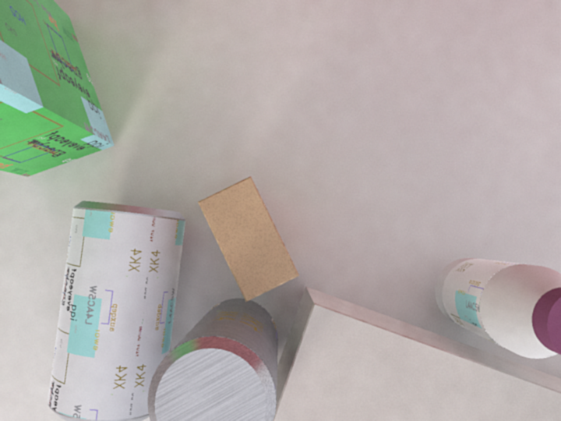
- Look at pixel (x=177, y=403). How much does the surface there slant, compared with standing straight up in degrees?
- around 90°
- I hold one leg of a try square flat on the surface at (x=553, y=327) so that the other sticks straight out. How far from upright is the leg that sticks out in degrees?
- around 0°
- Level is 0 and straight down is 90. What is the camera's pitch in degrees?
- around 87°
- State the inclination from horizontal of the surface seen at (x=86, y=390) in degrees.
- around 4°
